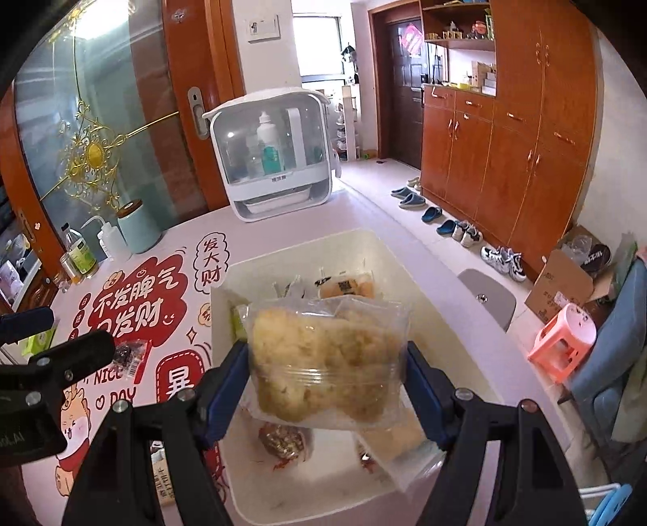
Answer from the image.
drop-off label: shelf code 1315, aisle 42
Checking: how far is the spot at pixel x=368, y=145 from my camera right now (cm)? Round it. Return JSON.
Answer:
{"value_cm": 293}
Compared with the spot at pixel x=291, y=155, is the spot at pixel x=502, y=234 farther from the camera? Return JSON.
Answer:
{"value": true}
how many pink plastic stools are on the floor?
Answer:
there's one pink plastic stool.
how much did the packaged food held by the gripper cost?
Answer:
i can't tell what it cost from a photo.
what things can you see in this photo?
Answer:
there's a pale bin with packaged food in it, a table with a red and white cover, a clear-fronted storage box, some bottles, wooden cabinets, shoes on the floor, a cardboard box and a small pink stool.
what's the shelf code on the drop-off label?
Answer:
the shelf code is 1315.
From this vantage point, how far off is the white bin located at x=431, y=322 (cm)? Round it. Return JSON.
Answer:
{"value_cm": 25}
